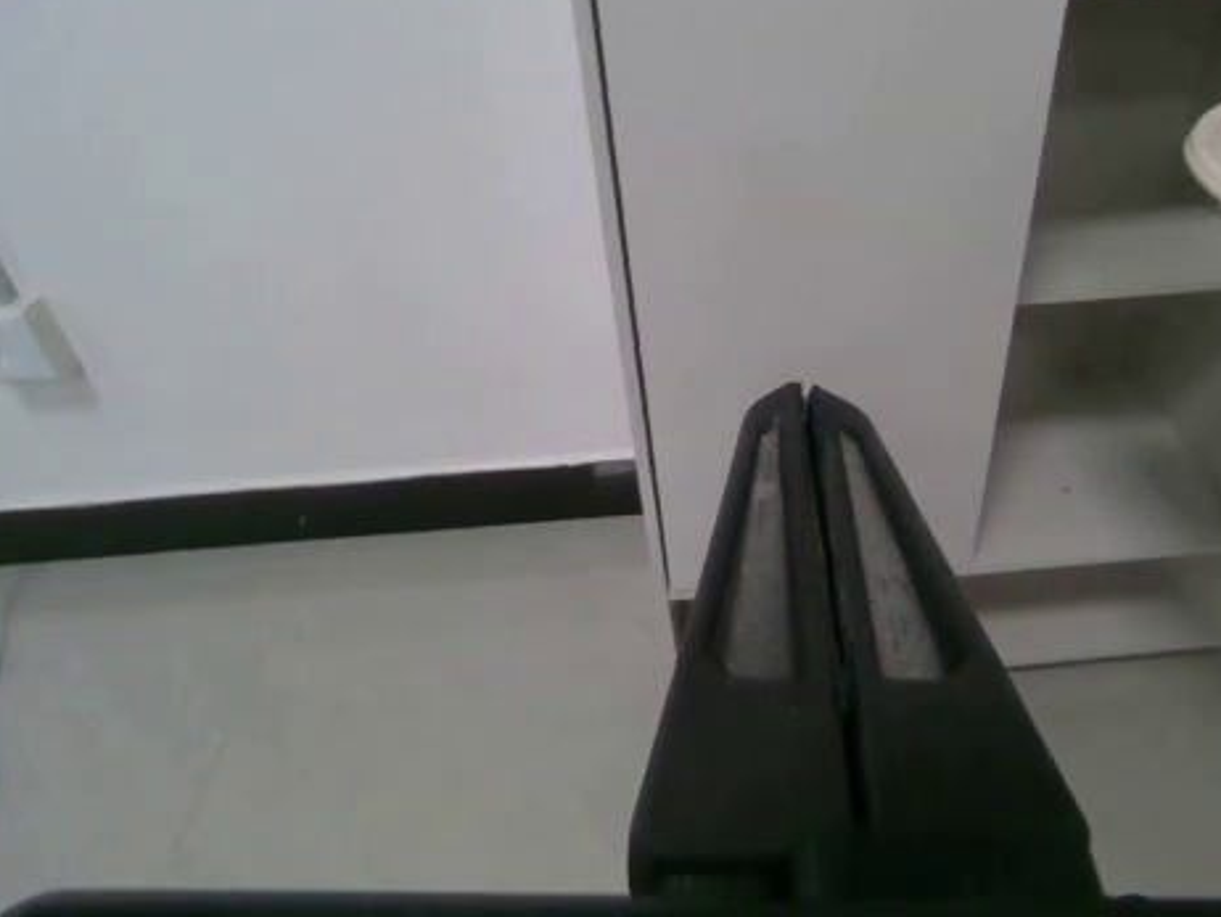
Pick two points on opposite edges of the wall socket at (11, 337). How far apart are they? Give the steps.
True span: about 6.1 cm
Endpoints: (5, 306), (20, 381)
Span in pixels = sqrt((20 - 5)^2 + (381 - 306)^2) = 76 px
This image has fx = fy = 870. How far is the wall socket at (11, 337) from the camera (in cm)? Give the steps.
Depth = focal length * true span / span in pixels = 870 * 6.1 / 76 = 69.8 cm
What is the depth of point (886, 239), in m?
0.44
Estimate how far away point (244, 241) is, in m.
0.64
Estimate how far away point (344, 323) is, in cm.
68.5
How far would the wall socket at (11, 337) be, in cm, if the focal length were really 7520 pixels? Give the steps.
Depth = focal length * true span / span in pixels = 7520 * 6.1 / 76 = 603.6 cm
